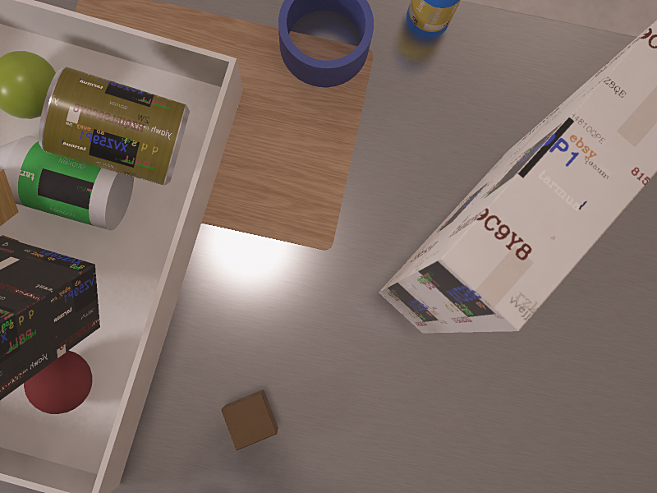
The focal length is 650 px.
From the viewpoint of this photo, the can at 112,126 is 52.9 centimetres away.
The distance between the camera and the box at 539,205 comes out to 37.0 centimetres.
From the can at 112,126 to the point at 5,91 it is 13.8 centimetres.
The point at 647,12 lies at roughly 168.8 centimetres from the camera.
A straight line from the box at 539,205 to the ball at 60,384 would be 42.2 centimetres long.
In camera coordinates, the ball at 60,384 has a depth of 56.0 centimetres.
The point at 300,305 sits 63.9 centimetres from the camera.
